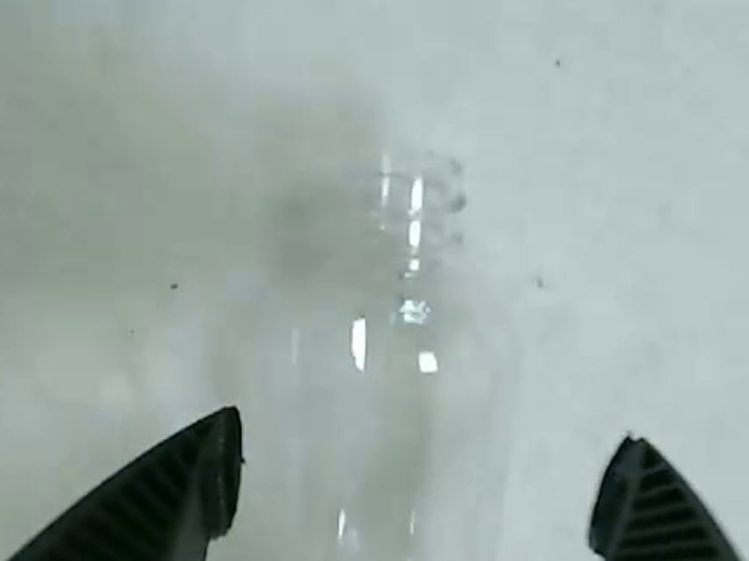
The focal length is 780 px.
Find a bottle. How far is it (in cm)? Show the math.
Pixel: (398, 343)
Endpoints: (292, 461), (502, 466)
Apparent size = √((502 − 292)² + (466 − 461)²) = 210 px
Actual size ≈ 4.4 cm
Depth = focal length × actual size ÷ apparent size = 780 × 4.4 ÷ 210 = 16.3 cm
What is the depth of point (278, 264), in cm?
14.8
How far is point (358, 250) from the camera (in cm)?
14.7
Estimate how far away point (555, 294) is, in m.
0.151
